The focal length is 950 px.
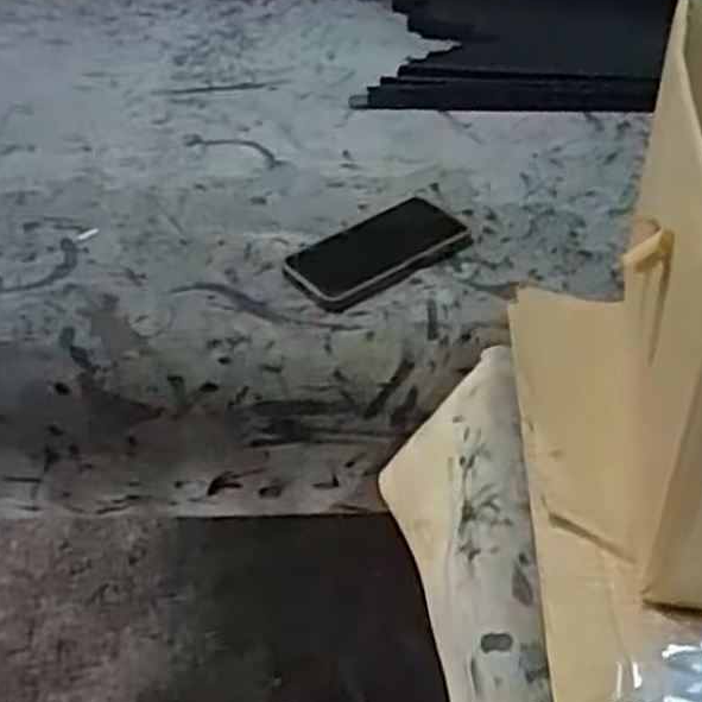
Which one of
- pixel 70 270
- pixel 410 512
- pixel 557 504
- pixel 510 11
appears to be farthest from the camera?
pixel 510 11

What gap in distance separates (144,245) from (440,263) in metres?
0.269

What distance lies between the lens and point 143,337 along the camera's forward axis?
769 mm

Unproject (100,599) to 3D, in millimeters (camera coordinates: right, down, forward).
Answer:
(-385, 378, 1528)

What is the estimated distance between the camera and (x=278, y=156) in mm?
981

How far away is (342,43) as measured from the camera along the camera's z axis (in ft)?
3.943

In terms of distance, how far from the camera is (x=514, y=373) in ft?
2.276

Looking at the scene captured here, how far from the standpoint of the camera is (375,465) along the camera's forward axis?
0.823 metres

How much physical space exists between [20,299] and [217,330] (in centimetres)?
17.2

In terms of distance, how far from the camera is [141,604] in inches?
59.90

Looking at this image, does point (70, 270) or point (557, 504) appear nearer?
point (557, 504)

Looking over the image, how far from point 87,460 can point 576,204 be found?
19.97 inches

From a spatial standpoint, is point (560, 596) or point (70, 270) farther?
point (70, 270)

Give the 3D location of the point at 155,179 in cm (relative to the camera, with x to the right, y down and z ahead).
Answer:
(-19.5, -17.0, 94.2)

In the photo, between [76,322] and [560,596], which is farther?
[76,322]

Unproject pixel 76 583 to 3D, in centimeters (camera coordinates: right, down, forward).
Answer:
(-42.5, 35.8, 153.9)

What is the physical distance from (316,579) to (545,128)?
806mm

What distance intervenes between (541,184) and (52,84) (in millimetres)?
589

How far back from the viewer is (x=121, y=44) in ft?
3.921

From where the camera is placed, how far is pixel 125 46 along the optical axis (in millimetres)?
1189

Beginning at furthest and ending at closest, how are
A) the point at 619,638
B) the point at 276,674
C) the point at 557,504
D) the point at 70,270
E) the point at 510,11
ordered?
the point at 276,674
the point at 510,11
the point at 70,270
the point at 557,504
the point at 619,638

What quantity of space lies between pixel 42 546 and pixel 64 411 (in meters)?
0.860

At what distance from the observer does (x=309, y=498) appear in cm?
85.5
